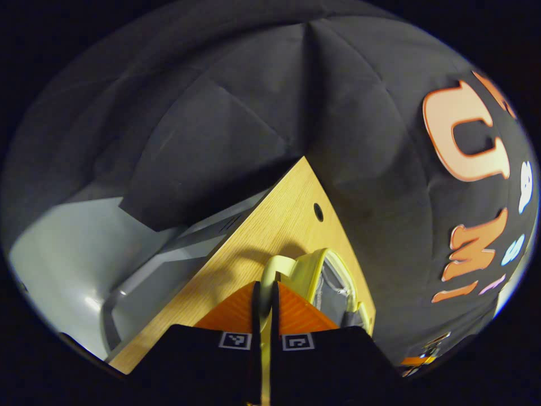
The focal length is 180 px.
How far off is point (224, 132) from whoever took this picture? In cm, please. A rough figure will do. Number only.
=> 50
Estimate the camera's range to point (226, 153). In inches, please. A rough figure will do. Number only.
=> 22
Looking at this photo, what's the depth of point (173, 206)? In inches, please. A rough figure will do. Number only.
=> 27
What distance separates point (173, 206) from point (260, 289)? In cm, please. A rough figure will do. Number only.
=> 71
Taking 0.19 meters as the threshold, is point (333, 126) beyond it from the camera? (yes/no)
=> yes
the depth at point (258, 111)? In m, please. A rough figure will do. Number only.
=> 0.46
